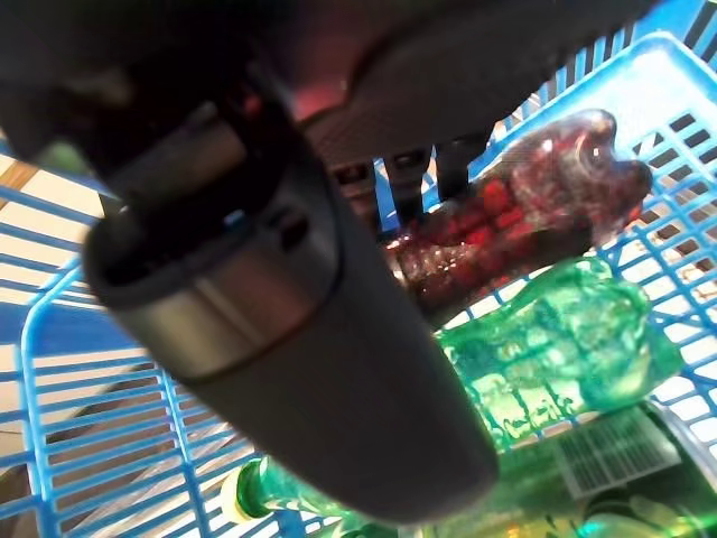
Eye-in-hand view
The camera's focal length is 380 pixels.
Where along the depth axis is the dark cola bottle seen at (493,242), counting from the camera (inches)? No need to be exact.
5 inches

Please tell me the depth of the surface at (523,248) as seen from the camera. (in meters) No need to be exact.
0.13 meters

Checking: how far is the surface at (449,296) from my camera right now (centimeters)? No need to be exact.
13 centimeters

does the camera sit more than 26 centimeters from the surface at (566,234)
no

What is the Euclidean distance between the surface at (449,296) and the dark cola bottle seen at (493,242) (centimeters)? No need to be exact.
2 centimeters

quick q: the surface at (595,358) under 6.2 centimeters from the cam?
no

